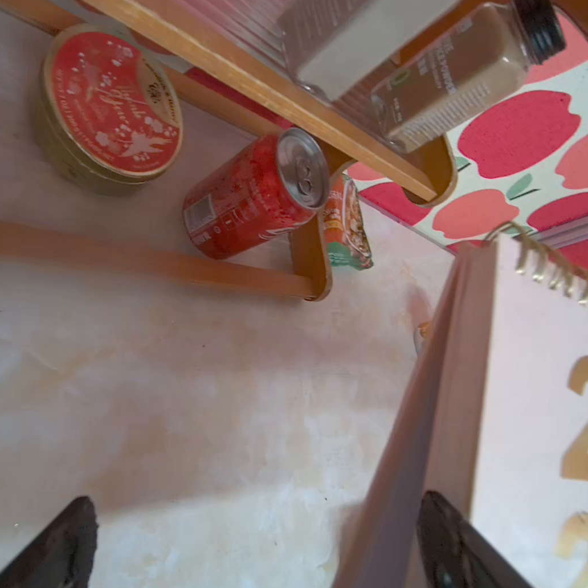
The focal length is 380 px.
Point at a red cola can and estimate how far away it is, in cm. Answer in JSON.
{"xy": [267, 192], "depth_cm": 25.0}
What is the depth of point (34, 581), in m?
0.070
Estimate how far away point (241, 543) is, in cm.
28.8
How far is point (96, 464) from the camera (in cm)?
23.6
